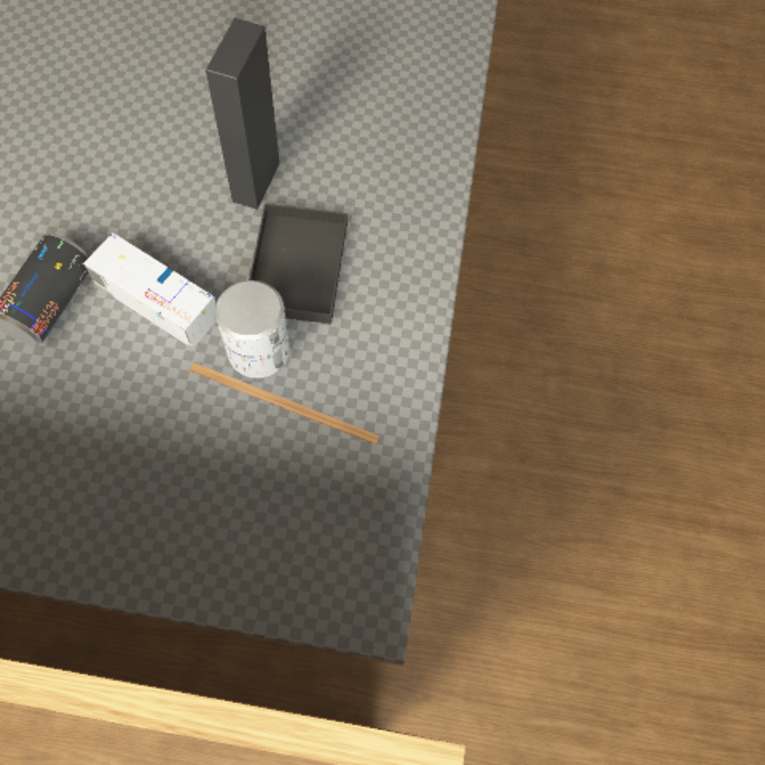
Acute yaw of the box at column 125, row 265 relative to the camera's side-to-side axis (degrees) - 33°
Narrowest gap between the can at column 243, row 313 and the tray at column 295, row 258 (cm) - 1.1 centimeters
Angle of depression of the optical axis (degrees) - 67°
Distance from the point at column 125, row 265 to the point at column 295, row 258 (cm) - 20.8 centimeters
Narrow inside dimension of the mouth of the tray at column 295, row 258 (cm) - 10.2 centimeters
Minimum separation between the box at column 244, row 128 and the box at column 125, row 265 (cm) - 14.3 centimeters
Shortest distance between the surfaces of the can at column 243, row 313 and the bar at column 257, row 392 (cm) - 0.8 centimeters
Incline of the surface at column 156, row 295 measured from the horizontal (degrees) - 0°
